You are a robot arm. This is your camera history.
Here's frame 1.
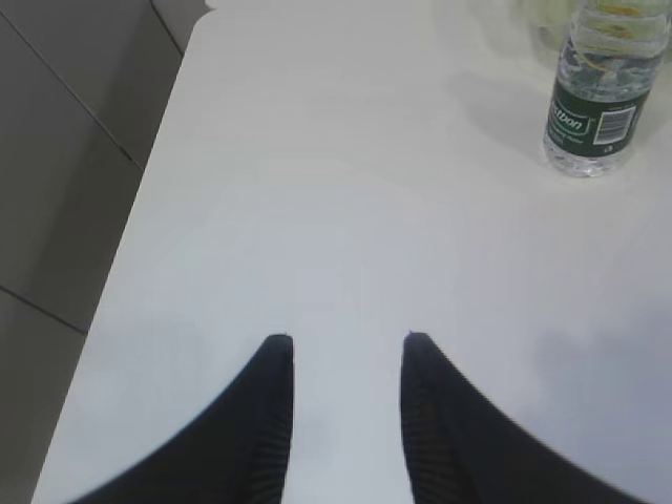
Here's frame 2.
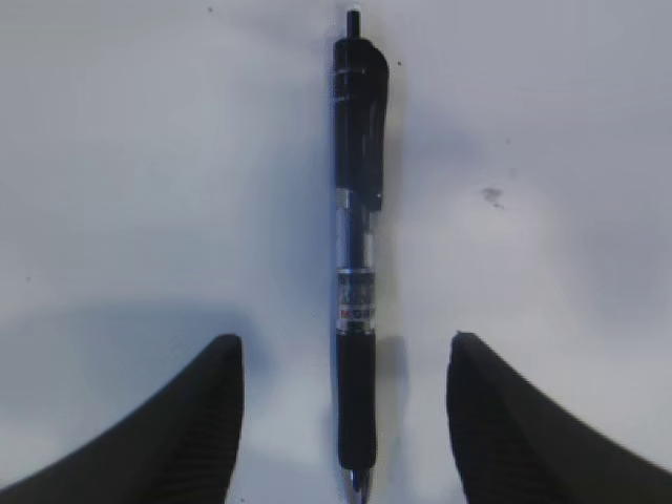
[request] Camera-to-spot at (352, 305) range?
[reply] around 14.2 centimeters
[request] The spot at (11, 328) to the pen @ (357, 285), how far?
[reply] around 10.4 centimeters
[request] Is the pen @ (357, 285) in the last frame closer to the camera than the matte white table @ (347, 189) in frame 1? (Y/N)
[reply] Y
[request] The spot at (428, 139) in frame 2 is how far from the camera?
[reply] around 15.0 centimeters
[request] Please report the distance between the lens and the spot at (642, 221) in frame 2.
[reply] around 14.9 centimeters
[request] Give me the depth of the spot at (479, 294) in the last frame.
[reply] around 15.0 centimeters
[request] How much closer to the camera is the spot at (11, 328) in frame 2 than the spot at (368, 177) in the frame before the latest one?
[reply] 28.5 centimeters
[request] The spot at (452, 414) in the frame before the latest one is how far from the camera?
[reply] around 8.4 centimeters
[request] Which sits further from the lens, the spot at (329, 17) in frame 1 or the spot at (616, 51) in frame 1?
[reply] the spot at (329, 17) in frame 1
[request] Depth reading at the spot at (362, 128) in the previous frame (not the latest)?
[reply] around 47.0 centimeters
